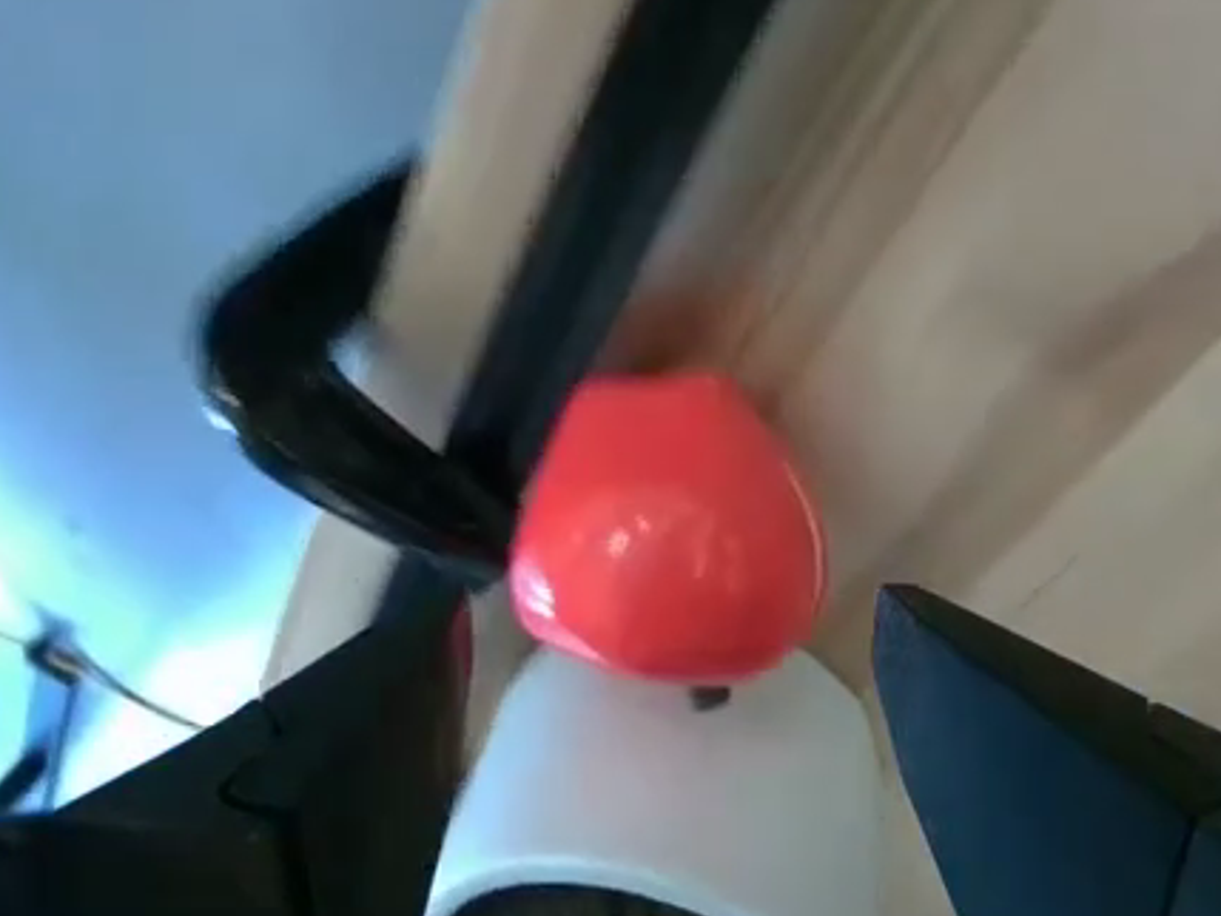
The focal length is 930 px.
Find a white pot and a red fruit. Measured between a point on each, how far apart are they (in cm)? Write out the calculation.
White pot: at (644, 823), depth ≈ 17.1 cm
Red fruit: at (667, 530), depth ≈ 15.5 cm
Gap in the image plane ≈ 5.6 cm
Depth gap = 17.1 − 15.5 = 1.6 cm
Distance = √(gap in the image plane² + depth gap²) = √(5.6² + 1.6²) = 5.8 cm
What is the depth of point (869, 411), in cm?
18.4
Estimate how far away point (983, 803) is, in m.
0.087
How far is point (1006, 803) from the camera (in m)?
0.082
